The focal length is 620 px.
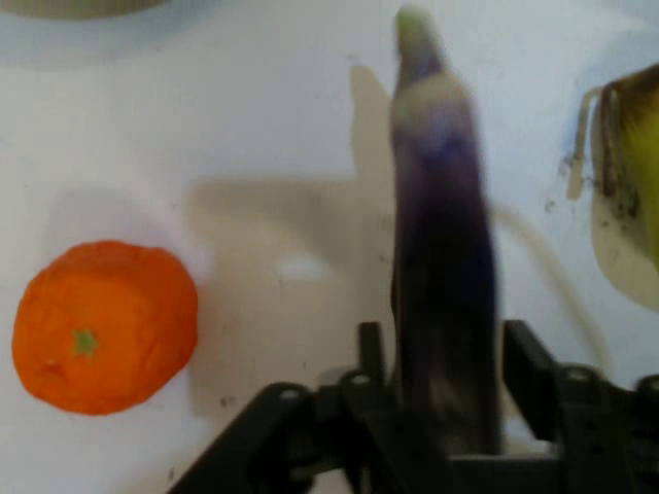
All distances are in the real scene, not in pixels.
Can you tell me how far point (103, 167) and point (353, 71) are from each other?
107 millimetres

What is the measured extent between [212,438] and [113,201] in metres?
0.107

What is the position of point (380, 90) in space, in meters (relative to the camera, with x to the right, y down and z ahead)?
(0.019, -0.060, 0.240)

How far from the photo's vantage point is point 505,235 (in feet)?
0.798

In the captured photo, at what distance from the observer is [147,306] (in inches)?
8.62

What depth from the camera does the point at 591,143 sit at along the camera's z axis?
0.236 m

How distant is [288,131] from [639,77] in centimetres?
12.6

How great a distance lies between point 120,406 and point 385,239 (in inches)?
4.55

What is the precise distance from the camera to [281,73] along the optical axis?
242 mm

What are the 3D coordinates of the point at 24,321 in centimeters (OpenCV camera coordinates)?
(-10.6, 2.6, 21.8)

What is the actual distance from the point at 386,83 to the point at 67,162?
0.131 m

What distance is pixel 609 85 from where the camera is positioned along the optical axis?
228mm

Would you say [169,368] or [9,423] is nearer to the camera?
[169,368]

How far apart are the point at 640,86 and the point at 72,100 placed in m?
0.210

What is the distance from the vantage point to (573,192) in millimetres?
239

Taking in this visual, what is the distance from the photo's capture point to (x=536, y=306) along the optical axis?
246 millimetres

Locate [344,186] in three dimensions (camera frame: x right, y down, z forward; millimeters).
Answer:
(6, -24, 246)

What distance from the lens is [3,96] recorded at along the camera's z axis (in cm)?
25.2

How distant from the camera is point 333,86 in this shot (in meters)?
0.241
